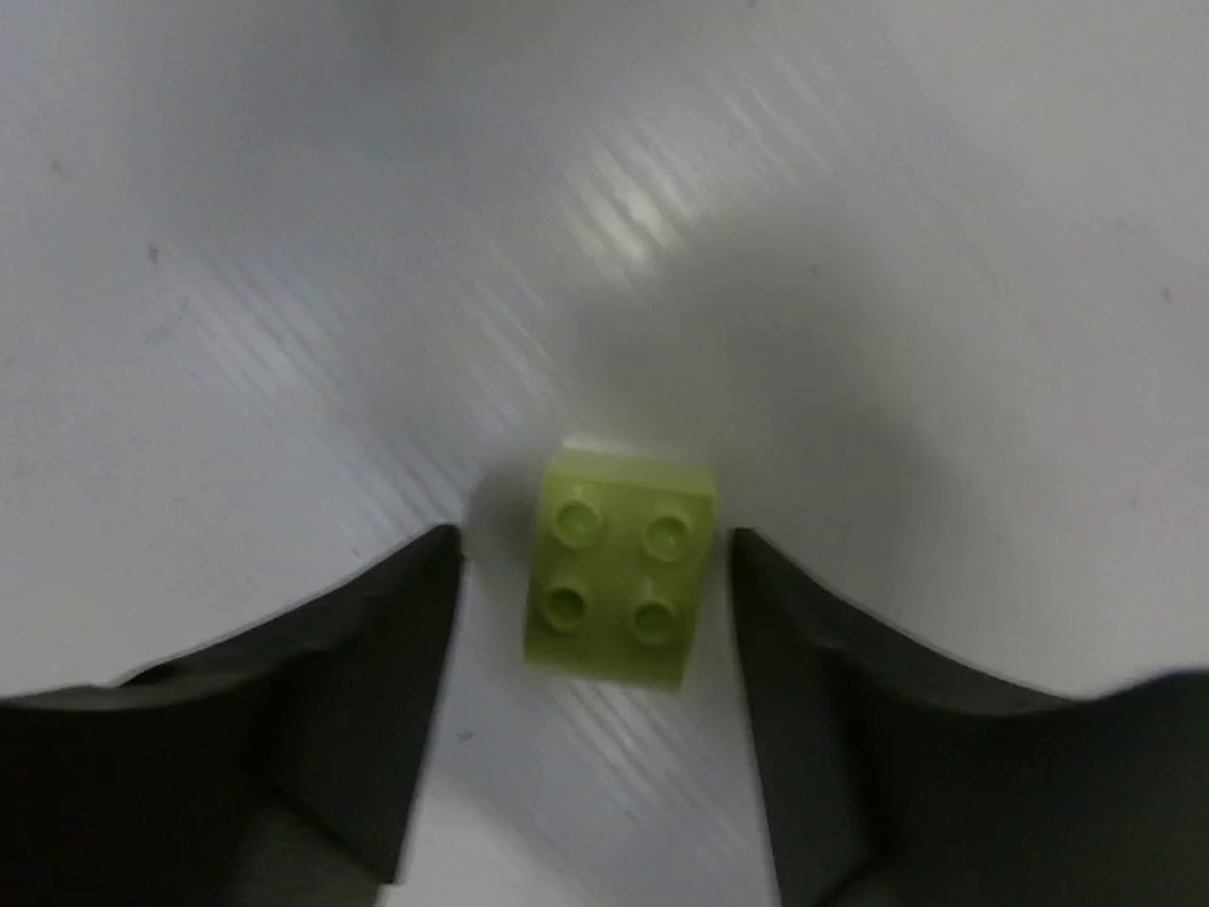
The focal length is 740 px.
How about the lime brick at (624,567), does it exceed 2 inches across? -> no
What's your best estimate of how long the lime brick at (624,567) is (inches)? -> 1.7 inches
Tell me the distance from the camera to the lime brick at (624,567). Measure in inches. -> 5.2 inches
